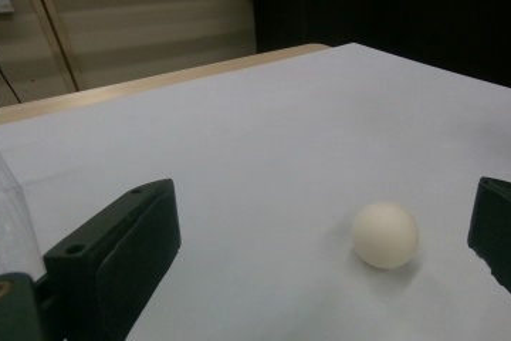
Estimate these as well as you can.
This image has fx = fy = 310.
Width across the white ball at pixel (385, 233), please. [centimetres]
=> 3.8cm
